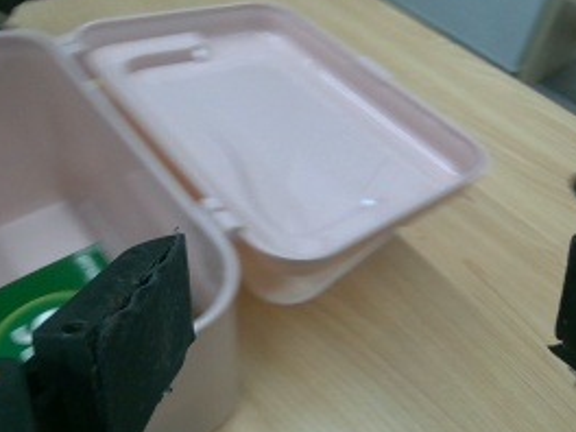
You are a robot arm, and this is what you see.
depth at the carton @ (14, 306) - 28 cm.
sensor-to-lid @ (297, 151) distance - 29 cm.
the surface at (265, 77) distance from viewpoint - 33 cm.
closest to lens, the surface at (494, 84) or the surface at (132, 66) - The surface at (132, 66).
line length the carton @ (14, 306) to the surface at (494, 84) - 46 cm.
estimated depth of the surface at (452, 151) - 28 cm.
